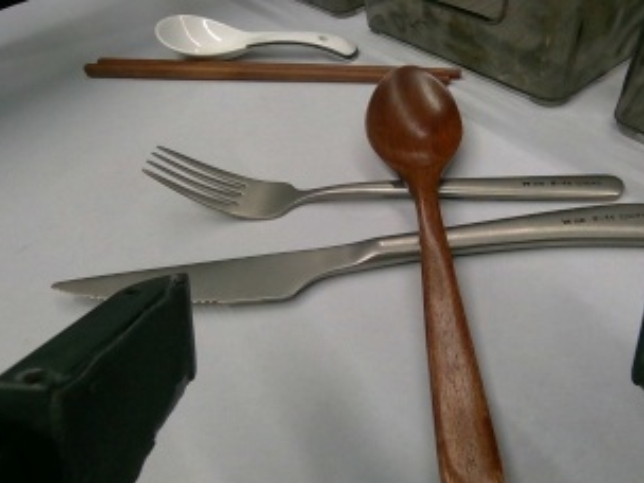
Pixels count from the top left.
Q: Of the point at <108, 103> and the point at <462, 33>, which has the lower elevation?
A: The point at <108, 103>.
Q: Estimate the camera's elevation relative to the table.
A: ~130 mm.
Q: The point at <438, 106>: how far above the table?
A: ~19 mm.
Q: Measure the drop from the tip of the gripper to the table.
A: ~40 mm.
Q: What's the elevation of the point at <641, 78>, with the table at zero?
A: ~24 mm.
